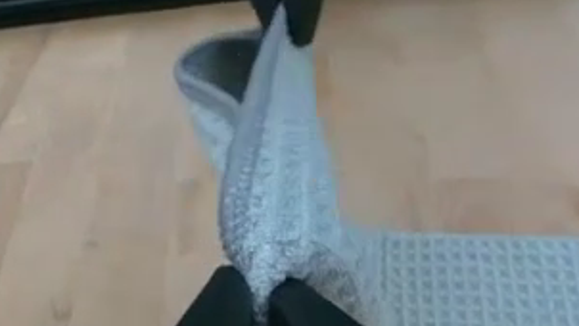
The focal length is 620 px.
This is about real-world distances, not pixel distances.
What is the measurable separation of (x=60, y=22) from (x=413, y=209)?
12.46 inches

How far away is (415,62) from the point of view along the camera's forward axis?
0.408m

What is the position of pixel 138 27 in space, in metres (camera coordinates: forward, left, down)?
(0.461, 0.114, -0.102)

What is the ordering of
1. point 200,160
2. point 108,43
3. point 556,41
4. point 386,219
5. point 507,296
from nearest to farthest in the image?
point 507,296
point 386,219
point 200,160
point 556,41
point 108,43

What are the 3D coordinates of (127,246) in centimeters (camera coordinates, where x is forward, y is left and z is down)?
(32.3, 8.7, 4.5)

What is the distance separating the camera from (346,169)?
13.82 inches

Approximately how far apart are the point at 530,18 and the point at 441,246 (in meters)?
0.195

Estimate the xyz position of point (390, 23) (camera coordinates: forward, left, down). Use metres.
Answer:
(0.437, -0.065, -0.093)

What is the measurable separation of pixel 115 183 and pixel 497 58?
0.802 ft

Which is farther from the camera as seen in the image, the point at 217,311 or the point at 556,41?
the point at 556,41

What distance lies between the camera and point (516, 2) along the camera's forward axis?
0.442 metres

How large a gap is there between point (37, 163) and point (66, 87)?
7.4 cm

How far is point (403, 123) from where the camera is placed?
37.1 centimetres

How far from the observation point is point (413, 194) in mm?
336

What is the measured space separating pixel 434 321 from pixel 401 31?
8.46 inches

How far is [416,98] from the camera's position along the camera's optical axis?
0.386 m

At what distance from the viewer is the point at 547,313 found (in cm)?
28.5

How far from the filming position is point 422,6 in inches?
17.65

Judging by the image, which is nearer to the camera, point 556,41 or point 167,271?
point 167,271

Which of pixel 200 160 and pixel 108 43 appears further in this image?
pixel 108 43

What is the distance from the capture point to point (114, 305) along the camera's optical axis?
0.298 meters

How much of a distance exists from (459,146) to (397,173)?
0.038 meters

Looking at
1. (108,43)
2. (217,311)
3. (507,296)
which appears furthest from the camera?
(108,43)
